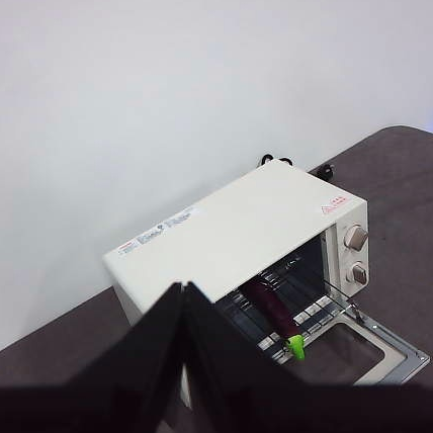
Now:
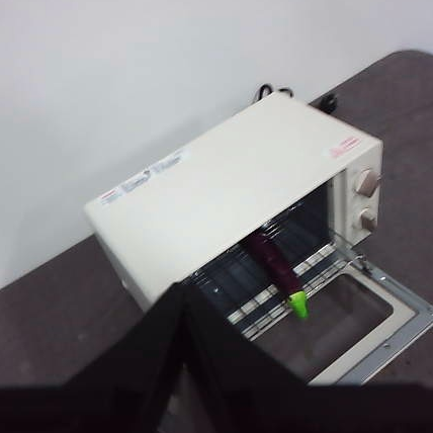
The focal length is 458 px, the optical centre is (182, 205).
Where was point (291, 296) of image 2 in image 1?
[289, 339]
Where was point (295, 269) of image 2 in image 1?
[295, 318]
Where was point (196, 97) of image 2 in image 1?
[205, 164]
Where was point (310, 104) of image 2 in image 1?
[308, 172]
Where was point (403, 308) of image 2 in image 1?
[393, 353]
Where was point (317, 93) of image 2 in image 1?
[315, 164]
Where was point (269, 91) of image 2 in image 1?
[270, 159]
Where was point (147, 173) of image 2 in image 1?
[160, 227]
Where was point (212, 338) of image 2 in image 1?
on the gripper
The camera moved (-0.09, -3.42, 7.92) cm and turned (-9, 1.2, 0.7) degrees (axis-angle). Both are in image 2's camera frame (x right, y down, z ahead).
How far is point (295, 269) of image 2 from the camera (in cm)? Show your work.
Match in image 1: (295, 318)
Lens distortion: small
Corrected for the turn = (295, 318) rotated by (9, -1.2, -0.7) degrees = (283, 242)
Shift in y = 242 - 269 = -27 px
Pixels from centre = 242 - 205 = 37 px
Depth = (focal length * move down - pixels from centre * move ahead) / shift = (458 * (-3.42) - 37 * 7.92) / (-27) = (-1566.36 - 293.04) / (-27) = -1859.4 / (-27) = 68.9 cm
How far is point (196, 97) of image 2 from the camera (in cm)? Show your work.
Match in image 1: (205, 164)
Lens distortion: small
Corrected for the turn = (205, 164) rotated by (9, -1.2, -0.7) degrees = (195, 90)
Shift in y = 90 - 97 = -7 px, too small to triangulate
Depth by eye ~ 86.0 cm
